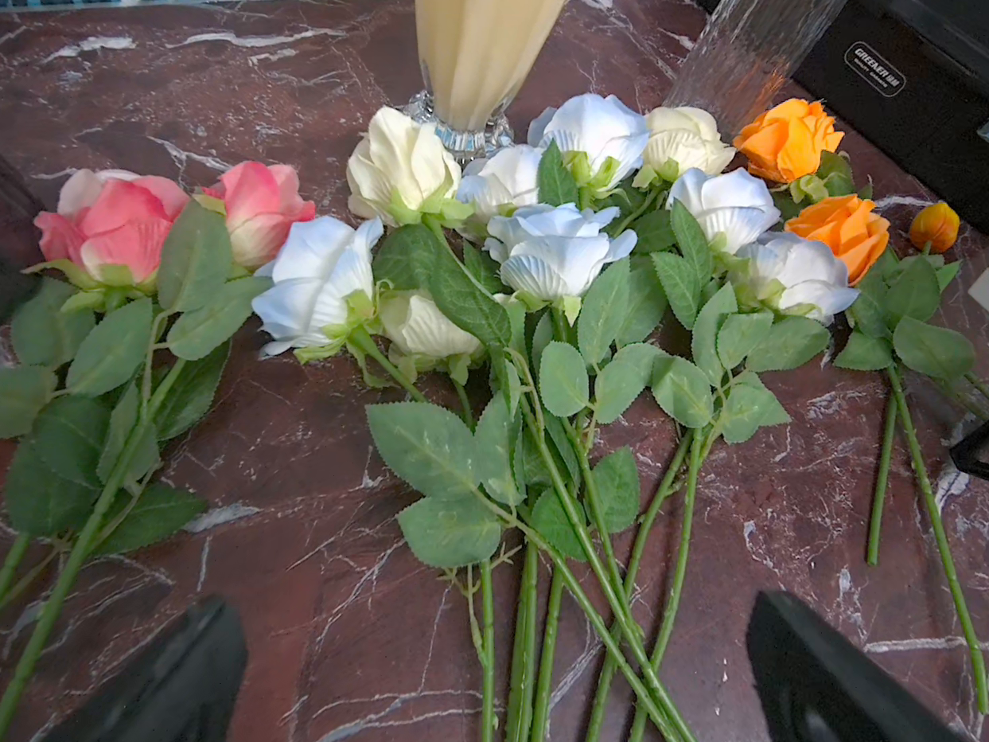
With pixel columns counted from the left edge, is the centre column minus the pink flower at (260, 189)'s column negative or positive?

positive

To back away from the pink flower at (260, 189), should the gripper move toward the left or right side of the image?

right

